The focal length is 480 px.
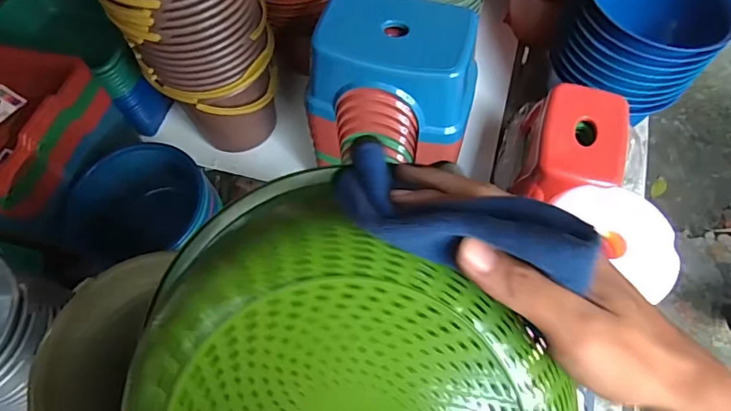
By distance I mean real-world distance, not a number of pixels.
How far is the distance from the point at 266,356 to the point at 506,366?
0.124 metres

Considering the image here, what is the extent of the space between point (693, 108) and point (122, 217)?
186.8 cm

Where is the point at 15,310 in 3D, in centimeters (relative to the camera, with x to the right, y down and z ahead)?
(-44.9, 13.5, 61.4)

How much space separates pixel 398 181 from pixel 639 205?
1.621 ft

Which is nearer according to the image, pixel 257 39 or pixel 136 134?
pixel 257 39

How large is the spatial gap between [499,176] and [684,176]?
3.053 ft

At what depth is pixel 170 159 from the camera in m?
0.989

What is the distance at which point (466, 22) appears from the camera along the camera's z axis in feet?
2.431

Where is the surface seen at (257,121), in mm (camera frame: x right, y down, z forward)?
(-267, -208, 1176)

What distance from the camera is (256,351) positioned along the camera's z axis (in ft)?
0.817

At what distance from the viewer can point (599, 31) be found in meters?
0.918

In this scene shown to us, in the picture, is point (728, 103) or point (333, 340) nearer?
point (333, 340)

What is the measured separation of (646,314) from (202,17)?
80.9 centimetres

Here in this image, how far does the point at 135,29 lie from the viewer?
0.820 metres

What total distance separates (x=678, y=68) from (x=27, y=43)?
1396 mm

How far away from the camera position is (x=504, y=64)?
126.3cm

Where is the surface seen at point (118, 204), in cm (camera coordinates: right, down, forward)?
(-49.0, -0.2, 94.5)

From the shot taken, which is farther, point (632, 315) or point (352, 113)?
point (352, 113)

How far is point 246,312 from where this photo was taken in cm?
24.8

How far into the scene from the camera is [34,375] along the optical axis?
49.8 centimetres

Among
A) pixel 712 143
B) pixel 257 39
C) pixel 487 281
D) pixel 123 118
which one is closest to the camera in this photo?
pixel 487 281

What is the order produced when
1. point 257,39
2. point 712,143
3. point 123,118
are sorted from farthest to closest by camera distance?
point 712,143 → point 123,118 → point 257,39

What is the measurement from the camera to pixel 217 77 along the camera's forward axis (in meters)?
0.943
